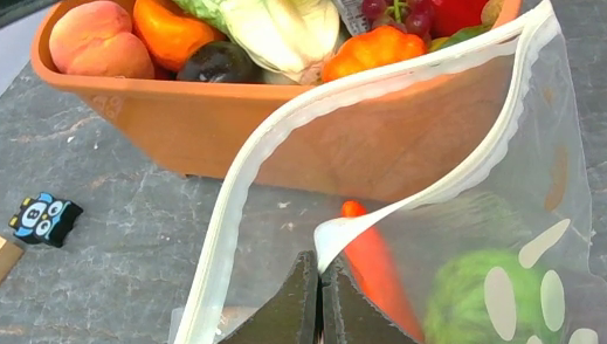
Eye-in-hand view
Measured from the camera, the surface at (158, 71) is 443mm away.
Measured from the camera, the surface at (102, 240) is 515mm away.
Measured from the camera, the surface at (13, 217) is 550mm away.
